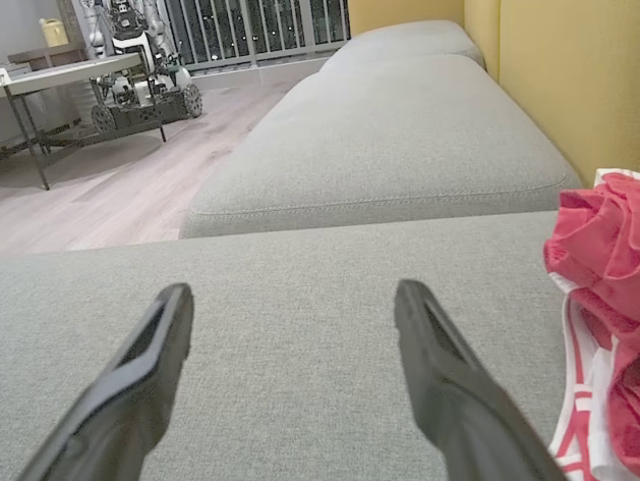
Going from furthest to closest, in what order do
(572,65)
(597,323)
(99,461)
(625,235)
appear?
(572,65) > (597,323) > (625,235) > (99,461)

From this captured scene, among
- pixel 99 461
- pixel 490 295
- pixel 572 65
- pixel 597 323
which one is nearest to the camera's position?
pixel 99 461

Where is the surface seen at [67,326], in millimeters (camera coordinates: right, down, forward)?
(-200, 68, 382)

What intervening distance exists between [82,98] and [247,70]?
1339 mm

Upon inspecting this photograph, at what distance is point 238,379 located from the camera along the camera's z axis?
0.982 ft

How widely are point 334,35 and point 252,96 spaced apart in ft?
3.144

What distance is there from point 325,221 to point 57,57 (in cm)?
304.1

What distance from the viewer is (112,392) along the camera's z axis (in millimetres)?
76

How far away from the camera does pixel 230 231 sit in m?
0.697

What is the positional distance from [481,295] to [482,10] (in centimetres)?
172.5

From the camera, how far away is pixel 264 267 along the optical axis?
42.8cm

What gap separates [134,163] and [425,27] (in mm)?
1535

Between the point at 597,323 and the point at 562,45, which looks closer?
the point at 597,323

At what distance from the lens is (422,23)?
8.344ft

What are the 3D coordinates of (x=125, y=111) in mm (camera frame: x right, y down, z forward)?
(-1173, -777, 2966)

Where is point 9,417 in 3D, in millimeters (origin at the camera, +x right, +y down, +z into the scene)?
(-195, 111, 297)

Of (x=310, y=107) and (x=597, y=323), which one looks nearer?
(x=597, y=323)

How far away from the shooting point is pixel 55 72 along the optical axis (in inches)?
85.60

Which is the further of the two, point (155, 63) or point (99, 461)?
point (155, 63)

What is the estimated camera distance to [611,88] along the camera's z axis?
61.6 cm

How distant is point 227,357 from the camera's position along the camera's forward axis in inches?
12.53

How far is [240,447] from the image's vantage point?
25.5 cm

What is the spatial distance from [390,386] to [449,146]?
1.721 feet
